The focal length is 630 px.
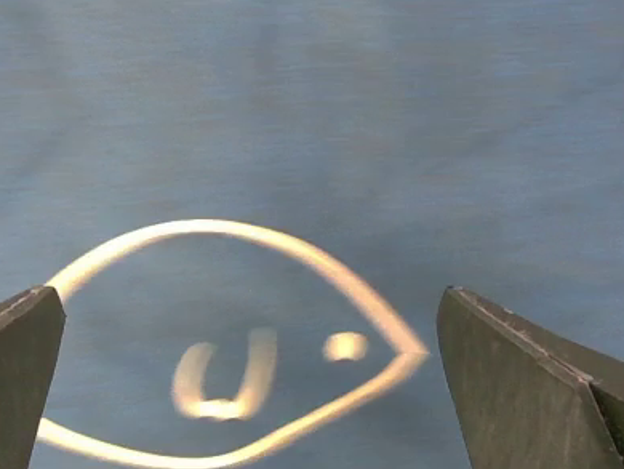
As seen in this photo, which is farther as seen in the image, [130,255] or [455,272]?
[455,272]

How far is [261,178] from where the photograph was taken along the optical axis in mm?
269

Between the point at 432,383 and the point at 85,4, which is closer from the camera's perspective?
the point at 85,4

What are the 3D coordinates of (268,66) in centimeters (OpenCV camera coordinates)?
(-1.9, -7.2, 26.6)

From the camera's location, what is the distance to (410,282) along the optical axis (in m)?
0.283

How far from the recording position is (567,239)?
294 mm

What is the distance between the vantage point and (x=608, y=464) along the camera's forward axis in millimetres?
82

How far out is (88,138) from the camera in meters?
0.255

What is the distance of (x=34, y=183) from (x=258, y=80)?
104mm

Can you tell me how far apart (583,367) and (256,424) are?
0.655 feet

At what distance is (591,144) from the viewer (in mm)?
294

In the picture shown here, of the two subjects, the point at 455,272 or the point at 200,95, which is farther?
the point at 455,272

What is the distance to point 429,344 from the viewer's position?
0.286m

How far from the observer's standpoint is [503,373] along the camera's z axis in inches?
4.51

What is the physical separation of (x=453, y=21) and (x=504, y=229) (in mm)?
94

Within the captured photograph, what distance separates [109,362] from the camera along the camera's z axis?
0.262 meters

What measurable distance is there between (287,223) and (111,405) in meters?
0.108

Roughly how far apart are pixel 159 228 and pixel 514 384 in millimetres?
183

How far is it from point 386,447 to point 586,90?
18.2cm

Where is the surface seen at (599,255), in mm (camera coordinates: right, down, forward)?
(128, 9, 297)

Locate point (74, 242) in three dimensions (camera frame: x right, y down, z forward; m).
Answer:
(-0.100, 0.003, 0.257)
